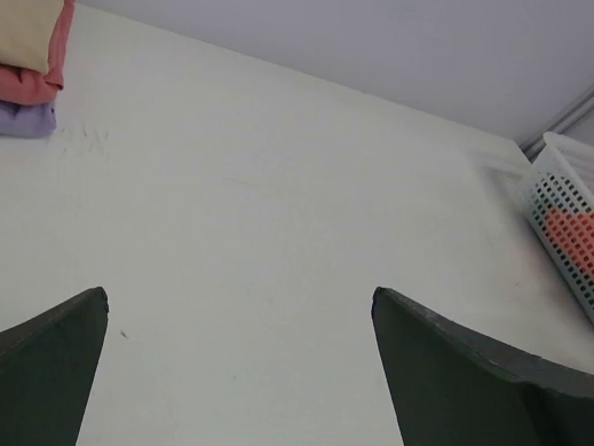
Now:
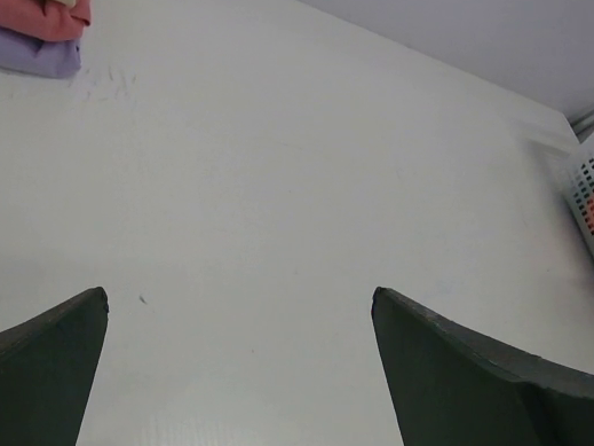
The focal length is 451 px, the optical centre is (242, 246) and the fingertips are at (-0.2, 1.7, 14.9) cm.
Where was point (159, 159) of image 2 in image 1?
[133, 205]
